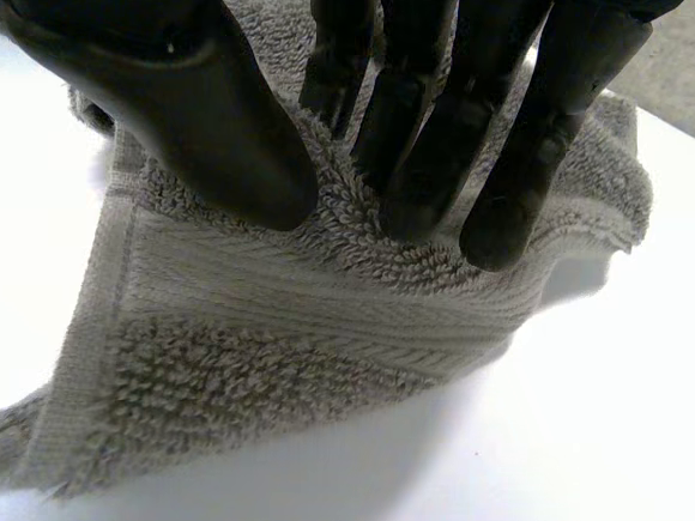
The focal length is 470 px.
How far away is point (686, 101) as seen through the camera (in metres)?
0.58

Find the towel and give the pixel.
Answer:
[307, 326]

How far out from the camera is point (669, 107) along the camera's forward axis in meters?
0.59

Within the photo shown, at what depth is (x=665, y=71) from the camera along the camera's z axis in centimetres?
58.2

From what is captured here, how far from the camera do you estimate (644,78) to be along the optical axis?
59.9 centimetres
